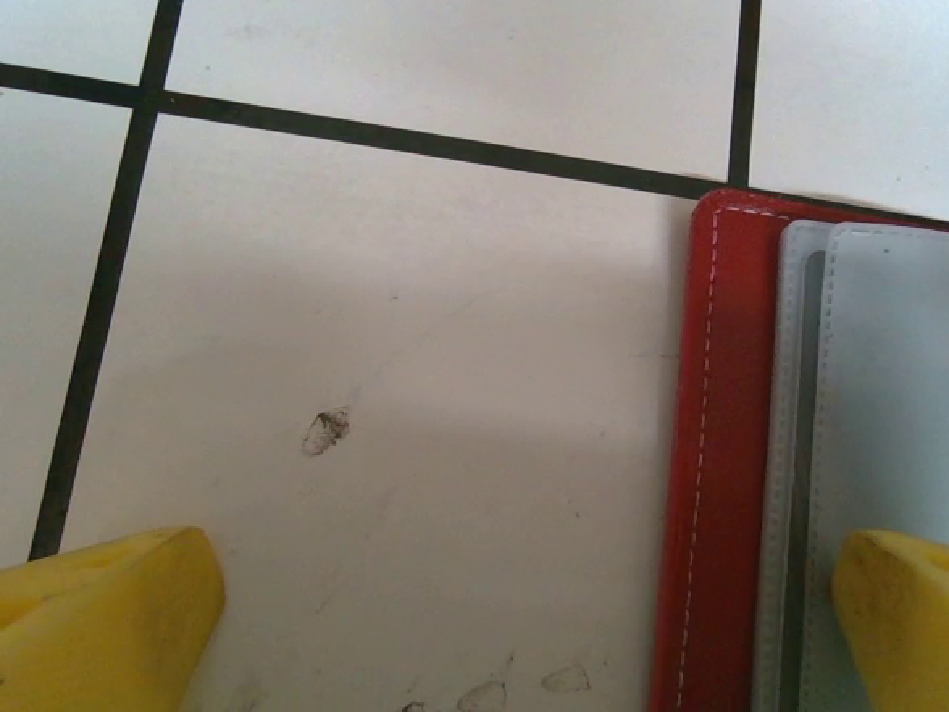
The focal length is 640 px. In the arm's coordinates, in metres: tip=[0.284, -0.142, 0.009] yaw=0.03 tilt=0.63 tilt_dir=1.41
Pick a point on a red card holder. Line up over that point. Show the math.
Red card holder: pixel (719, 460)
Where the gripper would land: (518, 553)
Error right in the picture: about 0.031 m
Error up in the picture: about 0.014 m
Picture right, in the arm's axes = (cos(yaw), sin(yaw)) = (cos(0.03), sin(0.03)) = (1.000, 0.030)
Picture up, in the arm's axes = (-sin(yaw), cos(yaw)) = (-0.030, 1.000)
Move = error right * picture right + error up * picture up = 0.031 * (1.000, 0.030) + 0.014 * (-0.030, 1.000) = (0.031, 0.015) m
New position = tip + move = (0.284, -0.142) + (0.031, 0.015) = (0.315, -0.127) m
Distance to move = sqrt(0.031^2 + 0.015^2) = 0.034 m
Lined up before the move (within 0.02 m)? 0.034 >= 0.02, so no
